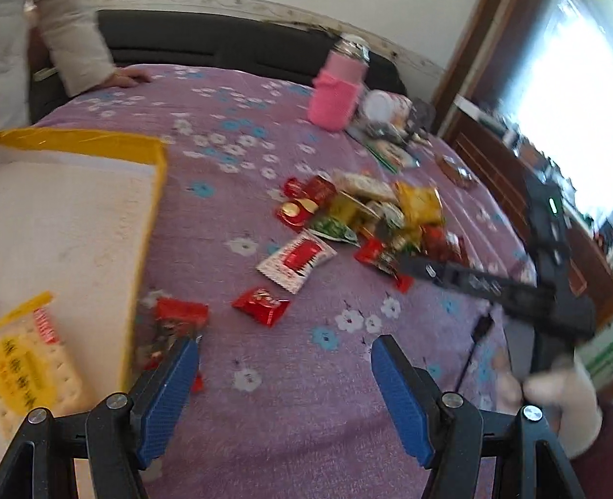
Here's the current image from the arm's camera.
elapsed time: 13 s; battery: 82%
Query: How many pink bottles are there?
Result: Just one.
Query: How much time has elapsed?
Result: 13 s have elapsed.
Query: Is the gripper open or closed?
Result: The gripper is open.
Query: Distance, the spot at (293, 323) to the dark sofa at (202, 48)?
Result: 58.1 in
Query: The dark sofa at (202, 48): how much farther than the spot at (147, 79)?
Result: 27.0 in
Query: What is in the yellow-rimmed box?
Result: A pack with a yellow label.
